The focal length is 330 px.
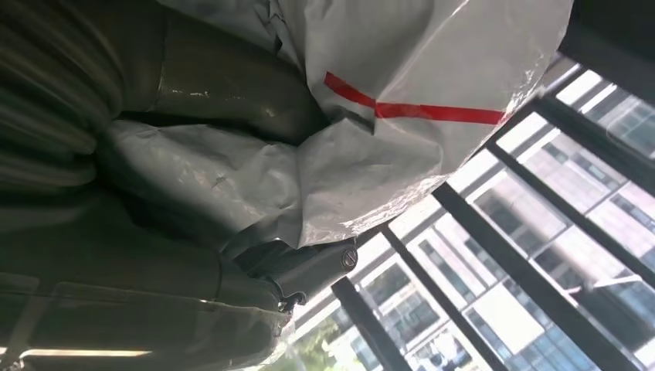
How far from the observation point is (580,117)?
9.839ft

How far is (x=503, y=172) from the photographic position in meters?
3.092

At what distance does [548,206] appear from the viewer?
2874mm

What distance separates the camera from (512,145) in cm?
321.1

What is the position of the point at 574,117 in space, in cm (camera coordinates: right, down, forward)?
(228.9, -67.3, 303.9)

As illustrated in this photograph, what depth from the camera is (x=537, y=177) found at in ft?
9.862

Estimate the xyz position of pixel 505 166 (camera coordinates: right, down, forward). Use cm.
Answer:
(169.7, -22.2, 313.4)

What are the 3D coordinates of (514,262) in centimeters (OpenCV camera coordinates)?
(154.4, 59.6, 271.8)

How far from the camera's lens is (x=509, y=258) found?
2737mm

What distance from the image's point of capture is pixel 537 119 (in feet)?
10.370

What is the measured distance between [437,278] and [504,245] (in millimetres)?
624

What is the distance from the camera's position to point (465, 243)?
2.904 metres

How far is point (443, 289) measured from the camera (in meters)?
2.806
